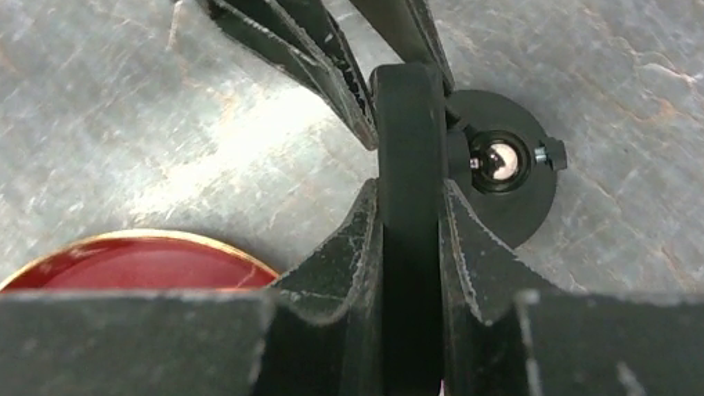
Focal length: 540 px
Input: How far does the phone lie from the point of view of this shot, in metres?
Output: Estimated at 0.106 metres.
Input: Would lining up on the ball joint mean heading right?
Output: Yes
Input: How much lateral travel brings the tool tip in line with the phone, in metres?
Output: Just about 0.001 metres to the left.
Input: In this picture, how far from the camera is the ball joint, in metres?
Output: Approximately 0.344 metres.
